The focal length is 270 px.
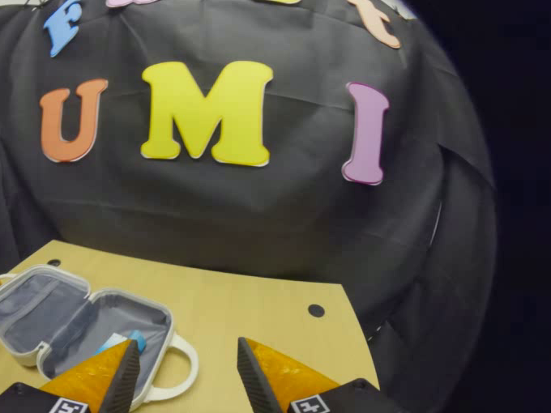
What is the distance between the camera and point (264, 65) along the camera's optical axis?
2.310 feet

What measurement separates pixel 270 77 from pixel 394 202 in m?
0.571

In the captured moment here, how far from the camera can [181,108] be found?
28.39 inches

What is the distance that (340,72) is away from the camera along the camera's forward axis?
718mm

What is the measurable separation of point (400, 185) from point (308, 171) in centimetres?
33.3

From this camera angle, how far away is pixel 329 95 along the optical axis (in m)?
0.735

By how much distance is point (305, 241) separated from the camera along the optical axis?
2.824 ft

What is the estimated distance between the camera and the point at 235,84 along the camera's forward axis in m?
0.712

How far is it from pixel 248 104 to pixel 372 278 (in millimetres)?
779

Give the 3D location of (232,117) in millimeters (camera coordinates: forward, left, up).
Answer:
(741, 106, 299)

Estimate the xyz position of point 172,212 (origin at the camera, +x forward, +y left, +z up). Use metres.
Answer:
(0.804, 0.326, -0.017)

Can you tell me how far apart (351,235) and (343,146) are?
12.41 inches

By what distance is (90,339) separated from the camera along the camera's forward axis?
389 millimetres

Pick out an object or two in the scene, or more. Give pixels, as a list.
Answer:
- table (259, 314)

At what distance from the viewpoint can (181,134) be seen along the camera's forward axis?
74.3cm
